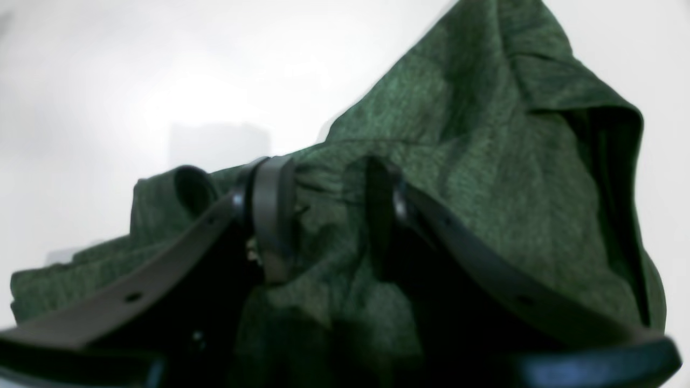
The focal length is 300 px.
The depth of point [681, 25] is 14.1 cm.
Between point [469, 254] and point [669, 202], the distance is 15.4 cm.
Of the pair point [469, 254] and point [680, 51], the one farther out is point [680, 51].
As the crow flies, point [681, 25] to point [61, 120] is 29.6 cm.
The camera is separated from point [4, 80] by 12.5 cm.
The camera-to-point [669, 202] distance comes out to 14.5 cm.
